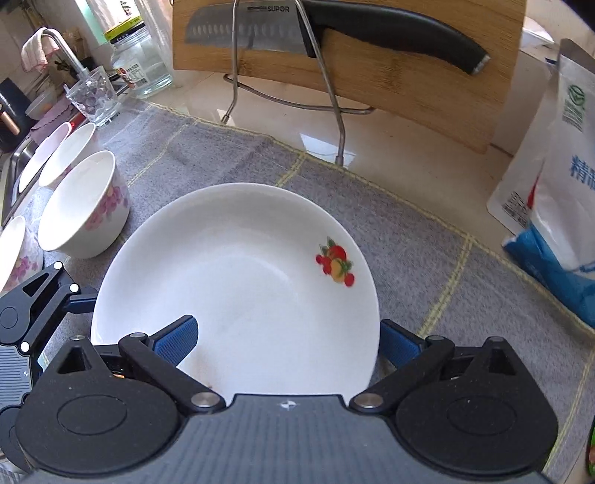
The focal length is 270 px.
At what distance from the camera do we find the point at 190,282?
182 millimetres

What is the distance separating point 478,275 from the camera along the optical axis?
151mm

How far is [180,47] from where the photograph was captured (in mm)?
244

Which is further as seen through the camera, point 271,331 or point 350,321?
point 271,331

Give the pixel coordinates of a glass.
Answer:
(94, 97)

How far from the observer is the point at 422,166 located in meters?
0.200

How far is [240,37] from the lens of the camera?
0.611ft

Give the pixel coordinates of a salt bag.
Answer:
[558,205]

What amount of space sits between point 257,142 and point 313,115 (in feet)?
0.211

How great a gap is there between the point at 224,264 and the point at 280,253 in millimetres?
40

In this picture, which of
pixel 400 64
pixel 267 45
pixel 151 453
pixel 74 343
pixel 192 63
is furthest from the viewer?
pixel 192 63

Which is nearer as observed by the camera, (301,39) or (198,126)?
(301,39)

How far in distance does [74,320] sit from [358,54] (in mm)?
316

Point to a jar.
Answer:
(141,63)

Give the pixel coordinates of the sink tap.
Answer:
[63, 48]

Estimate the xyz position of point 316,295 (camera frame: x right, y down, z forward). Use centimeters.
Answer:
(1.6, 2.3, 15.8)

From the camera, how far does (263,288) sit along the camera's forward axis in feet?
0.564

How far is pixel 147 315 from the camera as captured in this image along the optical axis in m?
0.171

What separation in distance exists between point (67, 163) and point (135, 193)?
0.588ft

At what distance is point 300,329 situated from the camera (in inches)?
6.10

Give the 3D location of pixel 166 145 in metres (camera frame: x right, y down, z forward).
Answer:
(-0.139, -0.125, 0.275)
